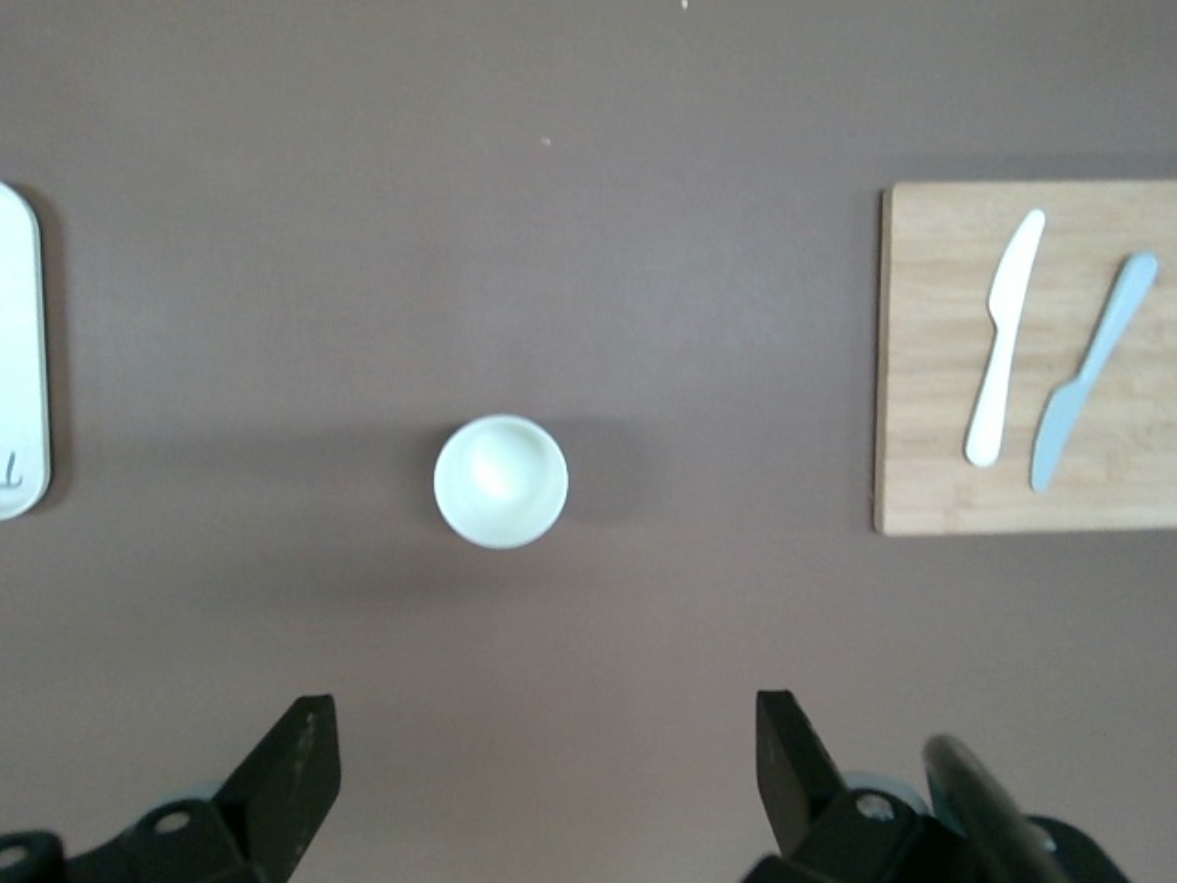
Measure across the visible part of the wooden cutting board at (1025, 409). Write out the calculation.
Actual span ≈ 23.9 cm
Endpoints: (1025, 183), (1025, 532)
Span in the image = 532 − 183 = 349 px
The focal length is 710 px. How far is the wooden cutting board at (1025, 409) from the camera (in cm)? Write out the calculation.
Distance = focal length × actual span / span in the image = 710 × 23.9 / 349 = 48.6 cm
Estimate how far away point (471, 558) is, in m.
0.50
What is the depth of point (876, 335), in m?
0.49
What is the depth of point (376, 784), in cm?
51.2
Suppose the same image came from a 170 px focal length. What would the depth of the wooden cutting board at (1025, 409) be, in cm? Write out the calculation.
Distance = focal length × actual span / span in the image = 170 × 23.9 / 349 = 11.6 cm
